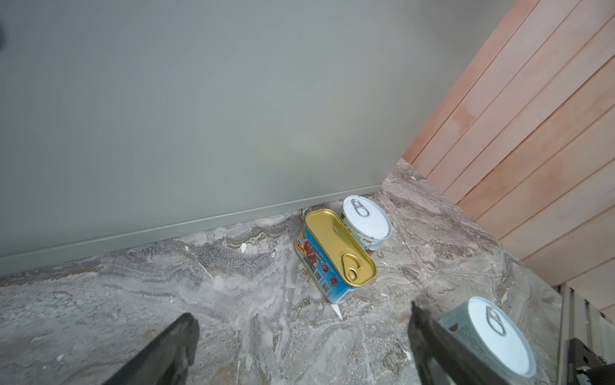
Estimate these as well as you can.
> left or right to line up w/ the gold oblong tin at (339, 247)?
right
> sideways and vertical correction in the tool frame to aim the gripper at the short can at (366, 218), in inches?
3.7 in to the right, then 2.7 in down
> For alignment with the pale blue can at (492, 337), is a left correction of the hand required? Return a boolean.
false
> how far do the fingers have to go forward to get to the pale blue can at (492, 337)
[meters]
0.082 m
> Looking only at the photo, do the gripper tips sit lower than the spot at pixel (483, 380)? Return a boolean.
false
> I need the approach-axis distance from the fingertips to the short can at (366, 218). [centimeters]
19.3 cm
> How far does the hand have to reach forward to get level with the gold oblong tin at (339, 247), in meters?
0.146 m
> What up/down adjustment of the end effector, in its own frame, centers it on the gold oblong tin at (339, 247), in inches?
3.1 in down
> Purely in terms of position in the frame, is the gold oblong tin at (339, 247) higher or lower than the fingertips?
higher
